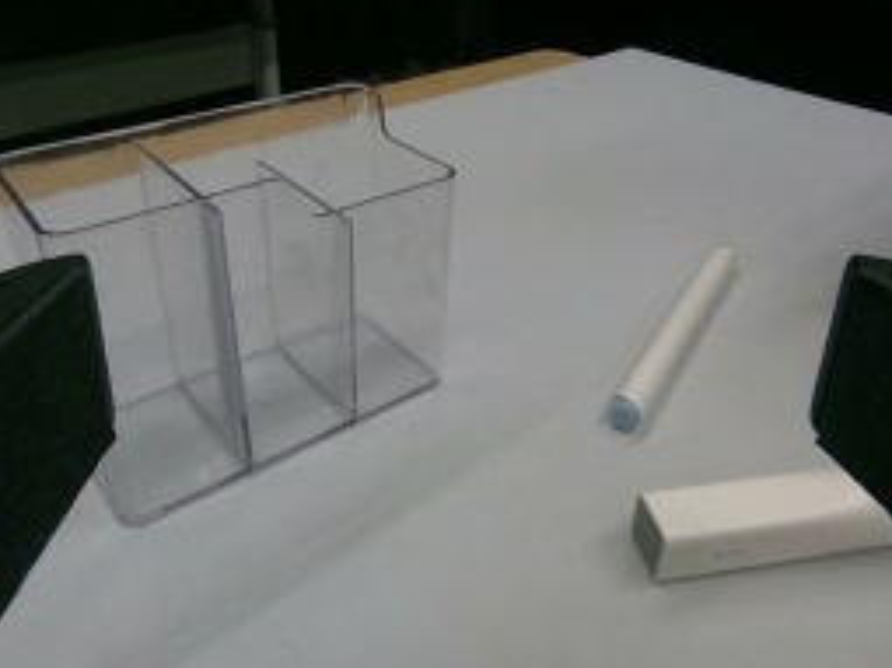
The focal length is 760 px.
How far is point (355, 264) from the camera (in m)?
0.236
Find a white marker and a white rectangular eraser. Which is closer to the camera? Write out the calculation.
White marker: pixel (687, 320), depth ≈ 31.6 cm
White rectangular eraser: pixel (746, 522), depth ≈ 21.4 cm
Comparison: 21.4 < 31.6
Closer: white rectangular eraser
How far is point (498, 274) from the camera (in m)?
0.366
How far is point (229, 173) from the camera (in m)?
0.260
